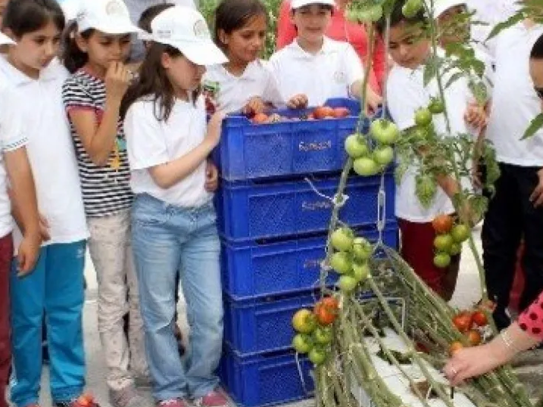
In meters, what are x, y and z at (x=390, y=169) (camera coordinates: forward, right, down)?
(3.08, 0.42, -0.12)

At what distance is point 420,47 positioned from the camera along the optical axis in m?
3.36

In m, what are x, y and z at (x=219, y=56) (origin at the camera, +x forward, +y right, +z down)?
(2.90, -0.17, -0.49)

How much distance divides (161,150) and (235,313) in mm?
647

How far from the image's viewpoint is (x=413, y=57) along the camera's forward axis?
3.39 m

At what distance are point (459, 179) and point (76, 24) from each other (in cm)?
149

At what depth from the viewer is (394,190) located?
3.15 metres

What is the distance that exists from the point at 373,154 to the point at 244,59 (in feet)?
3.25

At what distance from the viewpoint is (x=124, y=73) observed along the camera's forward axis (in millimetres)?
2896

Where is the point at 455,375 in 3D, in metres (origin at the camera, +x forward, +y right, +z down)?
(2.10, 0.45, 0.42)

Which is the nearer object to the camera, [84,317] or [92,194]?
[92,194]

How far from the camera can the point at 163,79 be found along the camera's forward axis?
296 centimetres

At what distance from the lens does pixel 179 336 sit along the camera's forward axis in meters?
3.72

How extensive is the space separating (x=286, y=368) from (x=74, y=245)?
34.8 inches

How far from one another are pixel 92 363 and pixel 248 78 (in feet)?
4.50

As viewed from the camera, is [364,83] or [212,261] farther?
[212,261]

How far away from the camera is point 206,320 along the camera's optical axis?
3083mm

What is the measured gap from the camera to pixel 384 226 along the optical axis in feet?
9.77

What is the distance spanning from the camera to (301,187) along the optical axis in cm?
298

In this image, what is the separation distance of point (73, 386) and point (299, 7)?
180cm

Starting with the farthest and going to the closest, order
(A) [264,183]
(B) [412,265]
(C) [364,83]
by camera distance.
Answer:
(B) [412,265] → (A) [264,183] → (C) [364,83]

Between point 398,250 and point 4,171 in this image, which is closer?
point 4,171

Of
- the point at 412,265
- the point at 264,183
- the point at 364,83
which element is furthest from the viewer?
the point at 412,265
